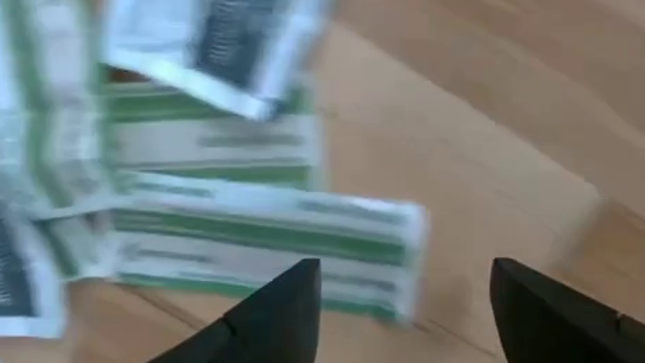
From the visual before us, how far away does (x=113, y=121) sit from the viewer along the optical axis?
127 millimetres

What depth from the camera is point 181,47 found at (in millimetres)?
119

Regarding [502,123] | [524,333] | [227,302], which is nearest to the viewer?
[524,333]

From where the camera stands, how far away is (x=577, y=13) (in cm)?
9.8

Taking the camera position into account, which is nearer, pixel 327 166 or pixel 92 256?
pixel 327 166

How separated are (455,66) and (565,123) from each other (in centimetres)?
3.0

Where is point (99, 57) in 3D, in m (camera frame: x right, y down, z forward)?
(-0.058, -0.032, 0.125)

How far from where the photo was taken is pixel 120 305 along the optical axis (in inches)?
5.53

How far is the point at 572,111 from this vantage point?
0.10m

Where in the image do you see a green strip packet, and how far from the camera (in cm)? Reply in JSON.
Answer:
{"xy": [264, 248], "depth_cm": 12.4}

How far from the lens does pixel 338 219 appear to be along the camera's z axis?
117 millimetres

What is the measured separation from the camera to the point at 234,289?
13.0 centimetres

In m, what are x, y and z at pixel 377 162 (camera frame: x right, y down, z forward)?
(0.014, -0.005, 0.114)

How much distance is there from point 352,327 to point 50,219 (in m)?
0.09

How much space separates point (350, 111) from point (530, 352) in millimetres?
67

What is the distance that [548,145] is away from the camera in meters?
0.10
